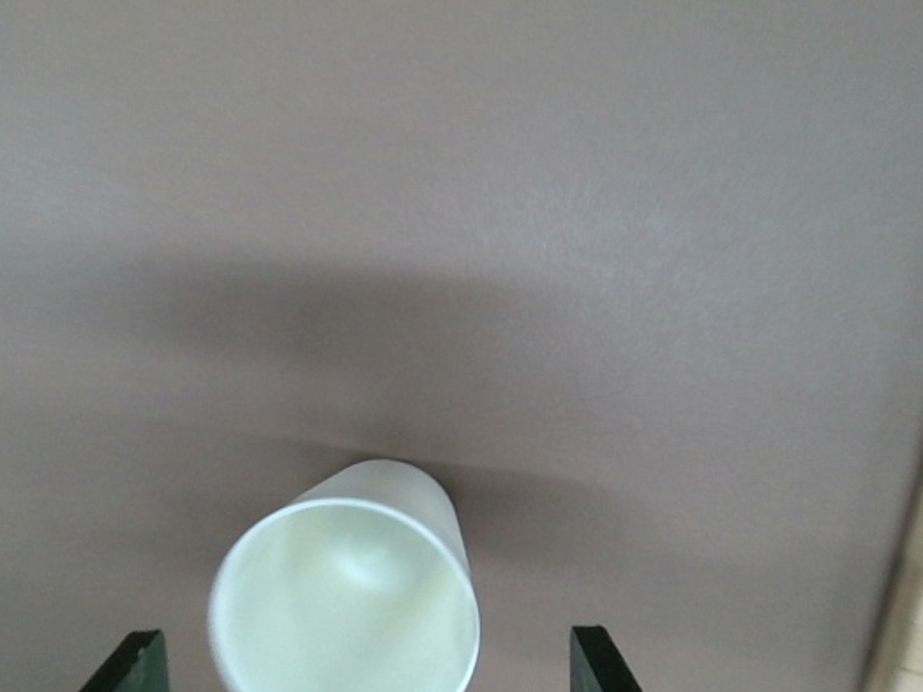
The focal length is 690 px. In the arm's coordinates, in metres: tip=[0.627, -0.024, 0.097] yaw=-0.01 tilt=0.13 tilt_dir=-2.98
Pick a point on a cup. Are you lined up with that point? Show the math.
Cup: pixel (383, 567)
Where the gripper would land: (415, 509)
Gap right in the image: about -0.012 m
Gap up in the image: about -0.021 m
Image right, in the arm's axes = (cos(yaw), sin(yaw)) = (cos(-0.01), sin(-0.01)) = (1.000, -0.010)
Image up, in the arm's axes = (-sin(yaw), cos(yaw)) = (0.010, 1.000)
Move = gap right * image right + gap up * image up = -0.012 * (1.000, -0.010) + (-0.021) * (0.010, 1.000) = (-0.012, -0.021) m
Target = tip + move = (0.627, -0.024) + (-0.012, -0.021) = (0.615, -0.045) m
Distance to move = sqrt((-0.012)^2 + (-0.021)^2) = 0.024 m
Lined up (within 0.02 m)? 0.024 >= 0.02, so no
